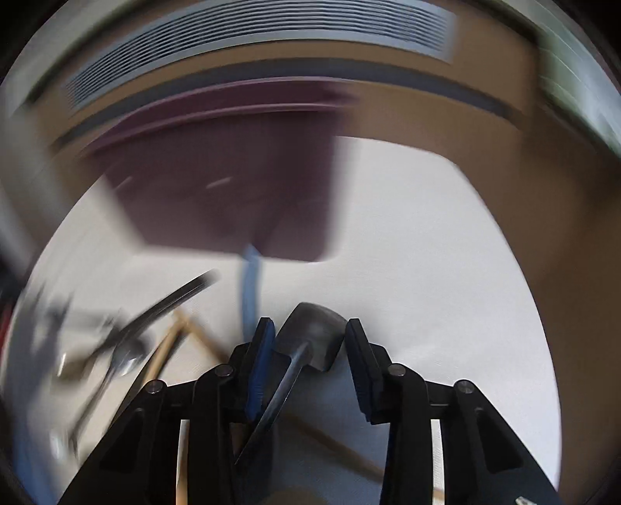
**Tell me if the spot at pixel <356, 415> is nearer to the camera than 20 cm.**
Yes

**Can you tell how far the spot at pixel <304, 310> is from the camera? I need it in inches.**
It's roughly 4.8 in from the lens.

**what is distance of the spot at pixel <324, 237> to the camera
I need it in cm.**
The camera is 15.5 cm from the spot at pixel <324, 237>.

